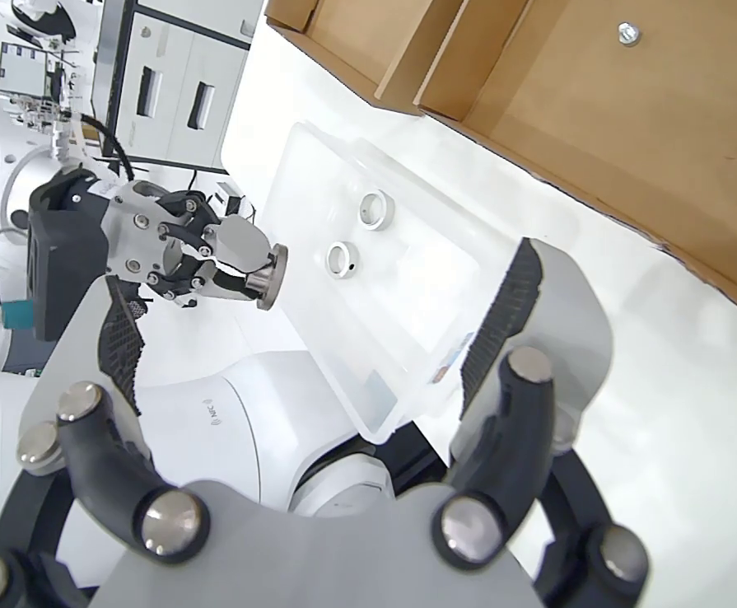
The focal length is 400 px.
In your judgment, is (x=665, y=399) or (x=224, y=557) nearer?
(x=224, y=557)

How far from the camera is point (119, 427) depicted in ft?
0.239

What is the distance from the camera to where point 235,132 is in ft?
2.420

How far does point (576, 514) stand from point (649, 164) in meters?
0.290

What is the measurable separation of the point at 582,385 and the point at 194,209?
0.869ft

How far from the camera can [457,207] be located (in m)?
0.395

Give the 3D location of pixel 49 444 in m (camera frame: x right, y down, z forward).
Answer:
(-0.059, 0.026, 0.069)

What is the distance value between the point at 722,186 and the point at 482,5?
22.0 cm

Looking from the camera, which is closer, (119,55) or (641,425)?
(641,425)

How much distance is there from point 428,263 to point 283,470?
291 mm

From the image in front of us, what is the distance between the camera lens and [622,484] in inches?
12.36

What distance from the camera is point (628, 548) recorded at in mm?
71

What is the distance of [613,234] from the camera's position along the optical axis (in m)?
0.303

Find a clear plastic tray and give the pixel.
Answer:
(395,306)

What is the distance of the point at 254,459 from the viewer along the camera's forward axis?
46.4 centimetres

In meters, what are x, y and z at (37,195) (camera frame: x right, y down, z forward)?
(-0.212, -0.067, 0.220)

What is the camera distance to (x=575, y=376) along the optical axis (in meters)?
0.084

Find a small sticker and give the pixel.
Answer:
(452,354)

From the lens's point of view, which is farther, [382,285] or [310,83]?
[310,83]
